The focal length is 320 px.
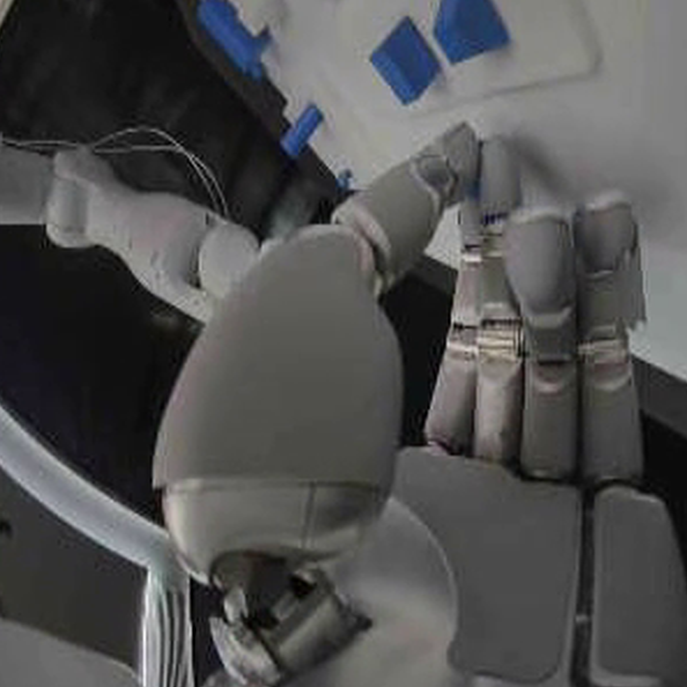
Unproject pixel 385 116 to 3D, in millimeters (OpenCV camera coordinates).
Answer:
(22, -112, 169)

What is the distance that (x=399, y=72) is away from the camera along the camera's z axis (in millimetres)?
88

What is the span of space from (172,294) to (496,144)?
1.386 ft

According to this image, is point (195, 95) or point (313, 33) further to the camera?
point (195, 95)

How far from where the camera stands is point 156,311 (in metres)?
1.048

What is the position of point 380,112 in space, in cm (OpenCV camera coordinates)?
(1.9, -11.4, 16.8)

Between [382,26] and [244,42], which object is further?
[244,42]

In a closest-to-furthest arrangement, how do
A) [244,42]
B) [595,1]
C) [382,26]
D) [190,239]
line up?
1. [595,1]
2. [382,26]
3. [244,42]
4. [190,239]

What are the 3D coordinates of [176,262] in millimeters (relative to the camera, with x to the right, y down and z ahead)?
(-229, -78, 394)

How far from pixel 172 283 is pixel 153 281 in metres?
0.033

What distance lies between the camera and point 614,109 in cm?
5.4

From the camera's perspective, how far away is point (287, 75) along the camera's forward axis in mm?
239

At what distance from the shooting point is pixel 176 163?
83.9cm

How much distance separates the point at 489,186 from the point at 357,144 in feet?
0.503

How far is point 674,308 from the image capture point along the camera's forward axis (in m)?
0.084

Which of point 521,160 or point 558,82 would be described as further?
point 521,160

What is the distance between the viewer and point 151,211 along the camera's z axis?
0.395 m

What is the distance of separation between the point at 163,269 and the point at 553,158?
0.438 m

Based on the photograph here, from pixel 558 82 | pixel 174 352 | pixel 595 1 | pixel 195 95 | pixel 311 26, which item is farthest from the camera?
pixel 174 352

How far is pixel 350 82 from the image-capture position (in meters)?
0.166

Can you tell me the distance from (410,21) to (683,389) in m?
0.238

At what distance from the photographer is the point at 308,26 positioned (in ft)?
0.487
